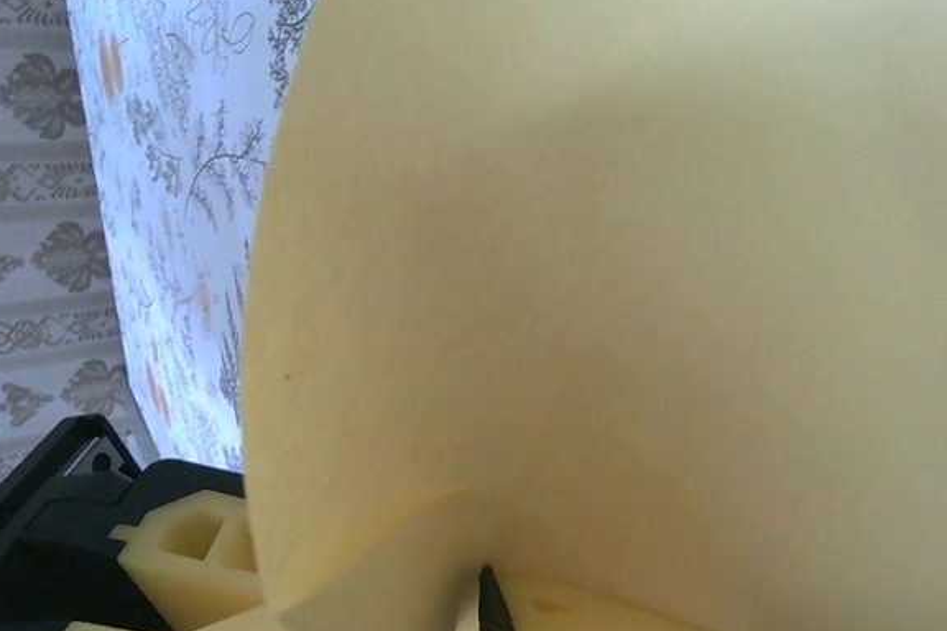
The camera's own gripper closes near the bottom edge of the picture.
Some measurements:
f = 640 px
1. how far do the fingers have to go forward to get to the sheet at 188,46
0.16 meters
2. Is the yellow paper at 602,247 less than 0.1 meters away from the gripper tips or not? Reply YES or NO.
YES
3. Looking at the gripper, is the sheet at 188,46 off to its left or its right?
left
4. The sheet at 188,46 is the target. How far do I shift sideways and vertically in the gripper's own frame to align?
0.08 meters left, 0.08 meters up
